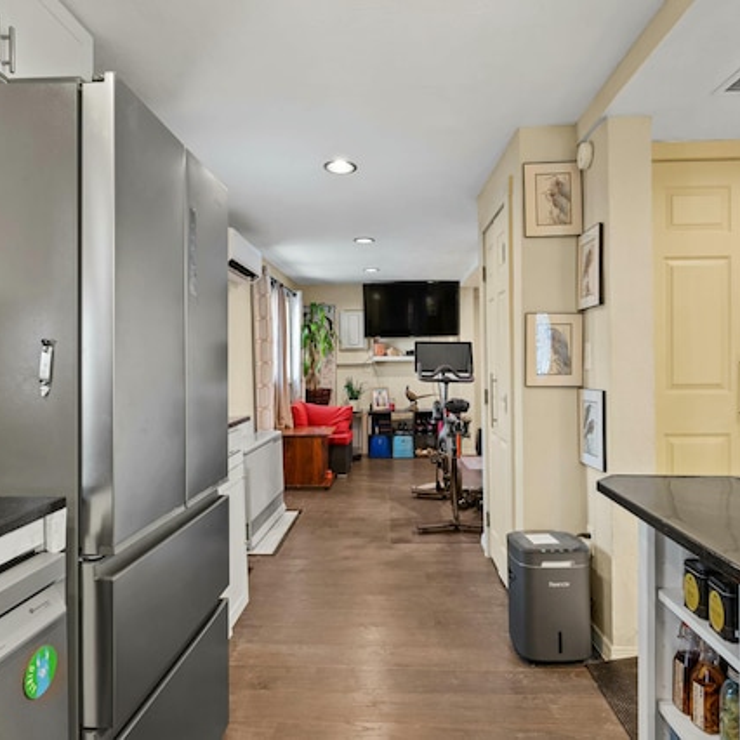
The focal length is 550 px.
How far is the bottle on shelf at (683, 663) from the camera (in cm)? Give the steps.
Edges: (689, 627), (677, 709)
Real size ≈ 19.3 cm
Apparent size = sqrt((689 - 677)^2 + (709 - 627)^2) = 83 px
Distance = focal length * real size / apparent size = 550 * 19.3 / 83 = 127.9 cm
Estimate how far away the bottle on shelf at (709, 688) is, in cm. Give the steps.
Edges: (712, 648), (701, 731)
Real size ≈ 17.8 cm
Apparent size = sqrt((712 - 701)^2 + (731 - 648)^2) = 84 px
Distance = focal length * real size / apparent size = 550 * 17.8 / 84 = 116.5 cm
